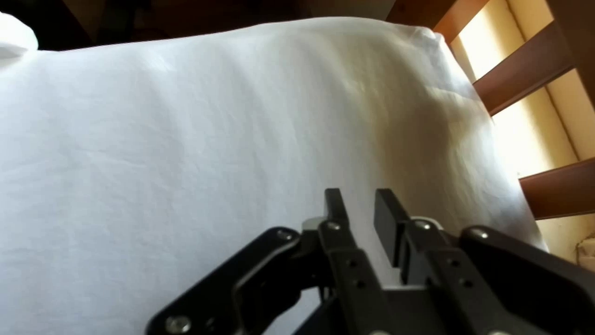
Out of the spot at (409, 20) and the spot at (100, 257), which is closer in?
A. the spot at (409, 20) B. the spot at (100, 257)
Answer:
B.
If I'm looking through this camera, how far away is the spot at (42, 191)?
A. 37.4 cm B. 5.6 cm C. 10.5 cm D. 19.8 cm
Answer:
D.
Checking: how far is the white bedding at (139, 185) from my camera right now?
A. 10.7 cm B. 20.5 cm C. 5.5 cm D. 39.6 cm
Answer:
B.
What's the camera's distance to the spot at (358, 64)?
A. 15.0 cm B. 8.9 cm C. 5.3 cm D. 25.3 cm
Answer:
D.
